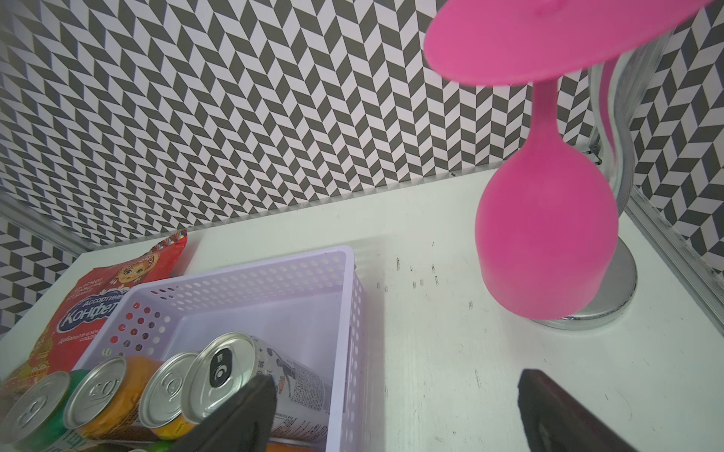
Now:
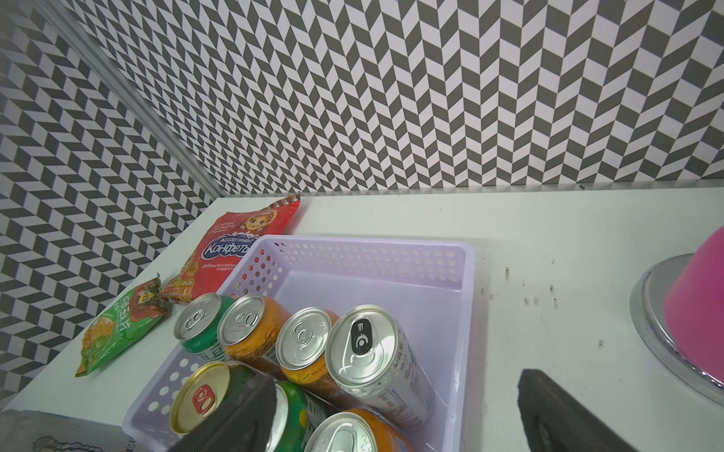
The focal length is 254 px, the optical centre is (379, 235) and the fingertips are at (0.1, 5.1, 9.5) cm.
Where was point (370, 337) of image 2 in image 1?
[230, 365]
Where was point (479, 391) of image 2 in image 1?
[380, 378]
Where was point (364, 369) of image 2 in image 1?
[220, 400]
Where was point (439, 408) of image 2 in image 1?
[330, 408]
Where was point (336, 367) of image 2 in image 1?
[194, 407]
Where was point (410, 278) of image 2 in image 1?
[310, 290]
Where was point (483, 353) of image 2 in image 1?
[382, 342]
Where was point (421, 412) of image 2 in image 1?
[320, 418]
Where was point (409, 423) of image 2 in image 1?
[311, 434]
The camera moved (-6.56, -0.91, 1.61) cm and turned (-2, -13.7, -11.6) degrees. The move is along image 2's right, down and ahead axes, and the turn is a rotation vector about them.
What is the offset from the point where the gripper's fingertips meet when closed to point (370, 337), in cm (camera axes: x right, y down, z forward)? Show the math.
Same point in image 1: (230, 365)
Lens distortion: small
Corrected for the turn = (230, 365) rotated by (2, 13.7, 11.6) degrees = (285, 318)
Parallax in x = 285 − 370 = -85 px
Pixels from centre = 285 − 379 = -94 px
Depth = (focal length × move right − pixels from centre × move ahead) ÷ parallax = (254 × (-6.56) − (-94) × 1.61) ÷ (-85) = (-1666.24 − (-151.34)) ÷ (-85) = -1514.9 ÷ (-85) = 17.8 cm
Right of the camera ≈ -0.6 cm
Down from the camera ≈ 6.8 cm
Offset = (right, down, depth) − fingertips = (-0.6, 6.8, 17.8) − (0.1, 5.1, 9.5) = (-0.7, 1.7, 8.3) cm
Between the fingers? no
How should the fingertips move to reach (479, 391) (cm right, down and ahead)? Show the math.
Same point in image 1: (380, 378)
Lens distortion: small
Corrected for the turn = (380, 378) rotated by (2, 13.7, 11.6) degrees = (413, 372)
Parallax in x = 413 − 479 = -66 px
Pixels from centre = 413 − 379 = 34 px
Depth = (focal length × move right − pixels from centre × move ahead) ÷ parallax = (254 × (-6.56) − 34 × 1.61) ÷ (-66) = (-1666.24 − 54.74) ÷ (-66) = -1720.98 ÷ (-66) = 26.1 cm
Right of the camera ≈ 10.2 cm
Down from the camera ≈ 15.0 cm
Offset = (right, down, depth) − fingertips = (10.2, 15.0, 26.1) − (0.1, 5.1, 9.5) = (10.1, 9.9, 16.6) cm
Between the fingers? no
